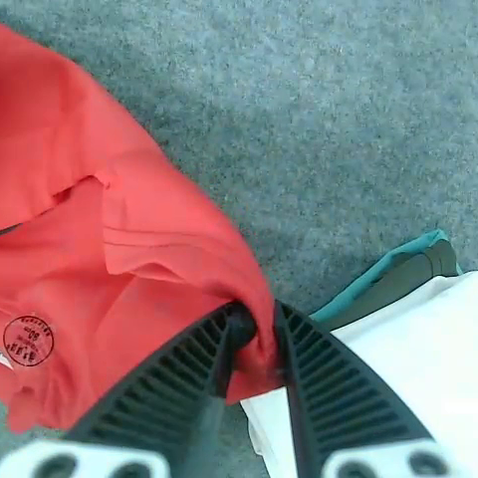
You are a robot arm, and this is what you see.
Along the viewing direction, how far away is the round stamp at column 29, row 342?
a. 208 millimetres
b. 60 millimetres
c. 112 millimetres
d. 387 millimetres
a.
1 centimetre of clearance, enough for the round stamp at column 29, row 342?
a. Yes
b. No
b.
